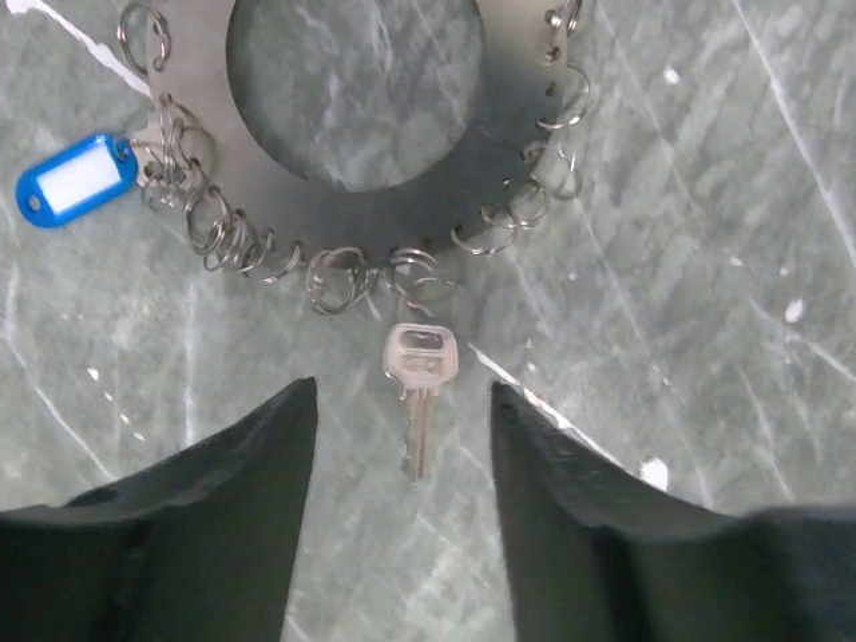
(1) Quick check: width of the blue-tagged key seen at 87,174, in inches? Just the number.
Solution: 0.9
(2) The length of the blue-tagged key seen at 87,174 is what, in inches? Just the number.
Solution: 1.8
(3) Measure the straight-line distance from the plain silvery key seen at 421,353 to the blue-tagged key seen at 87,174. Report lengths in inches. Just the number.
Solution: 5.3
